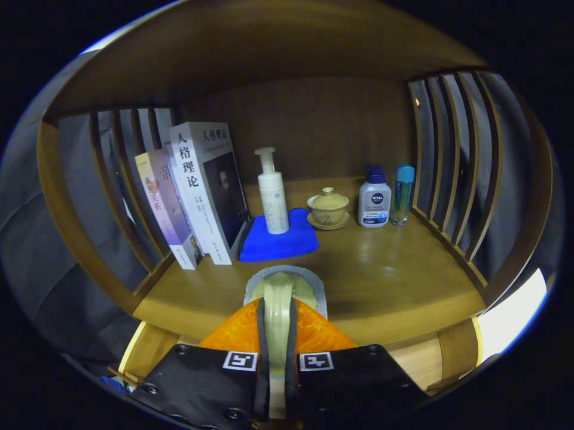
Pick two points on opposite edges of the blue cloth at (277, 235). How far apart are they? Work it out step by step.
True size ~ 12.9 cm
Edges: (243, 243), (313, 228)
Size in the image = sqrt((313 - 243)**2 + (243 - 228)**2) = 72 px
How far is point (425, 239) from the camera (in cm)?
29.4
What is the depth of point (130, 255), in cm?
26.6
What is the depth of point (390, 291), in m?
0.215
